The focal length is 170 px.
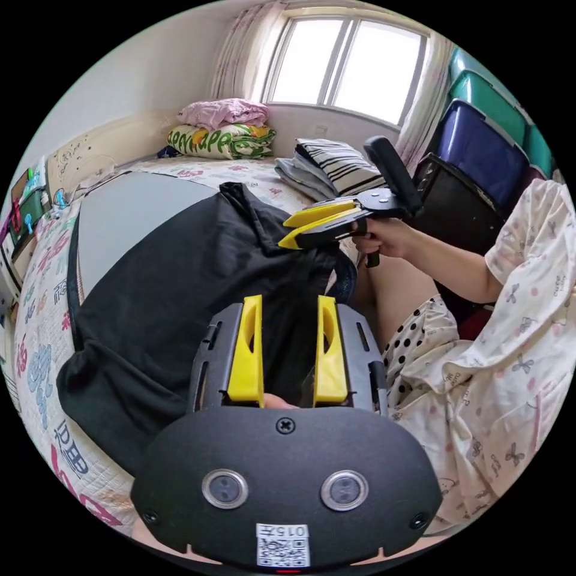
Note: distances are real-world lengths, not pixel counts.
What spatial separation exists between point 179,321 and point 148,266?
0.485ft

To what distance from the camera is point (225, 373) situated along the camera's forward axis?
0.07 meters

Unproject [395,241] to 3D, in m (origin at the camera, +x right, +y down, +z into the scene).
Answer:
(0.150, -0.076, 0.212)

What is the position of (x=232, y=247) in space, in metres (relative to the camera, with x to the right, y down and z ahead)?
(-0.114, -0.090, 0.310)

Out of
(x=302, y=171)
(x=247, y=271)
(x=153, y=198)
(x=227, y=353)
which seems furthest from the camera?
(x=302, y=171)

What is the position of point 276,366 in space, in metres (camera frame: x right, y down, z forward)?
(-0.020, 0.097, 0.217)

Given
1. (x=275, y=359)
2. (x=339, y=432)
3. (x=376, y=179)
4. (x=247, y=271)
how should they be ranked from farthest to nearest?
1. (x=376, y=179)
2. (x=247, y=271)
3. (x=275, y=359)
4. (x=339, y=432)

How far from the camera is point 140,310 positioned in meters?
0.20

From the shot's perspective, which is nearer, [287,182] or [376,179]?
[376,179]

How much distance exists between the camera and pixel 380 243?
23.0cm

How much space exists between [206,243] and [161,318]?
171mm

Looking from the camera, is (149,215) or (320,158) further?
(320,158)

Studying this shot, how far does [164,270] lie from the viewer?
0.25 metres

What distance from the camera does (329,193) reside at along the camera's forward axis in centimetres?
57.8

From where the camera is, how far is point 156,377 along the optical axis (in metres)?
0.15

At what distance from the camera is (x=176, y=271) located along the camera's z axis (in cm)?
25.3

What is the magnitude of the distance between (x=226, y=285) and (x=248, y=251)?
91 millimetres

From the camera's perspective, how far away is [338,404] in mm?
61

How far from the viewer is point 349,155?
56.1 cm

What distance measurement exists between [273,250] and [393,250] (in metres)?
0.21

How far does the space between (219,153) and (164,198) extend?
3.481ft

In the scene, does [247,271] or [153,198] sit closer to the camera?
[247,271]

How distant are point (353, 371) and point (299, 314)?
0.20 metres
